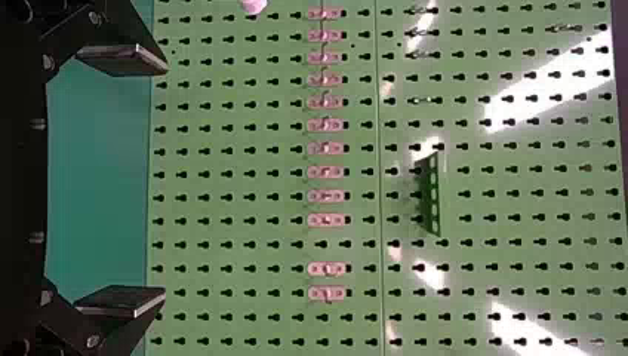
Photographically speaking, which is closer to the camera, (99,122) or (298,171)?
(99,122)

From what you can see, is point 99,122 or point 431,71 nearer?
point 99,122

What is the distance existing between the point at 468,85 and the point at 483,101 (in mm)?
55

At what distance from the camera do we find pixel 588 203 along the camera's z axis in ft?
2.13

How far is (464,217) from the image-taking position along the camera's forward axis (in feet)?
2.24

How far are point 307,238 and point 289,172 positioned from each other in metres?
0.14

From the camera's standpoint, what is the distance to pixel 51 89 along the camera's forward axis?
0.46 m

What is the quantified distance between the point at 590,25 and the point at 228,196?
858mm

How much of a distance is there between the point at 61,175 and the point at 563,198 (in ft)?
2.98

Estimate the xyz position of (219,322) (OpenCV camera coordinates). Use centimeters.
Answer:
(-20.0, 29.6, 66.5)

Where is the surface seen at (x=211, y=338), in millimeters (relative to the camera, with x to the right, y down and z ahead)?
(-218, 330, 663)

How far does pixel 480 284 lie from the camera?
0.65 metres

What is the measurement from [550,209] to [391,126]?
1.202 ft

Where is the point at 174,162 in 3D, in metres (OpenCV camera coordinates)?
(-0.307, -0.040, 0.692)

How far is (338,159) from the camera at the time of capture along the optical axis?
677 millimetres

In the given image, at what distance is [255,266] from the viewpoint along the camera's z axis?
0.67 m

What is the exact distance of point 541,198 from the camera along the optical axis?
0.65 m

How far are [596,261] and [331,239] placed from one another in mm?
538

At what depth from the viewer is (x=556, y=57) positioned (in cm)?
67.1

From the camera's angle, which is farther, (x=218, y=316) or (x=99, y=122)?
(x=218, y=316)

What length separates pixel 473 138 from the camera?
0.67 m
